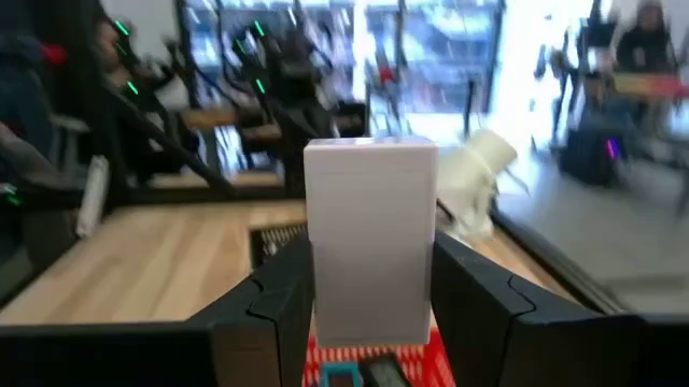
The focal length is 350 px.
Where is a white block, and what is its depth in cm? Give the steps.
Position in the image: (371, 176)
Edge pixels: (312, 243), (433, 241)
Apparent size = √((433 − 312)² + (243 − 241)²) = 121 px
Physical size ≈ 3.3 cm
Depth = focal length × physical size ÷ apparent size = 350 × 3.3 ÷ 121 = 9.5 cm
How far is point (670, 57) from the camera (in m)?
2.832
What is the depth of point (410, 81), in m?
4.178
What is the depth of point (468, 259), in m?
0.084
